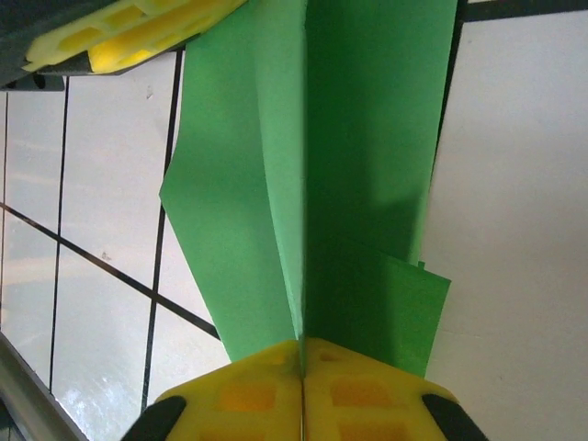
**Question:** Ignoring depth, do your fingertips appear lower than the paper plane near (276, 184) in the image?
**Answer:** Yes

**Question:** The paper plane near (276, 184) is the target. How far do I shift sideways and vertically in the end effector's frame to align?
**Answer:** Left 7 millimeters / up 36 millimeters

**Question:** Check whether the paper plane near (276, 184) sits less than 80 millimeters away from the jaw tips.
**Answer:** Yes

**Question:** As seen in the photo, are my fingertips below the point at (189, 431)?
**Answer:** No

